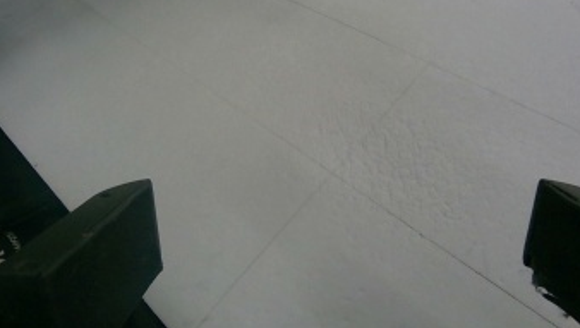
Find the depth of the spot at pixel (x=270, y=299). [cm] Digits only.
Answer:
17
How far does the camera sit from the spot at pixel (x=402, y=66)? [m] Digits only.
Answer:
0.22
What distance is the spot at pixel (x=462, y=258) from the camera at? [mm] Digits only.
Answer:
165
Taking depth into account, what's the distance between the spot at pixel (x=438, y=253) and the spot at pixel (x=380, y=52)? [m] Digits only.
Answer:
0.13
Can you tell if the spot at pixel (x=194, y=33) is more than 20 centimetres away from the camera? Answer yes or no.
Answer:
Yes
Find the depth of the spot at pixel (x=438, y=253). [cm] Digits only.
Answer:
17
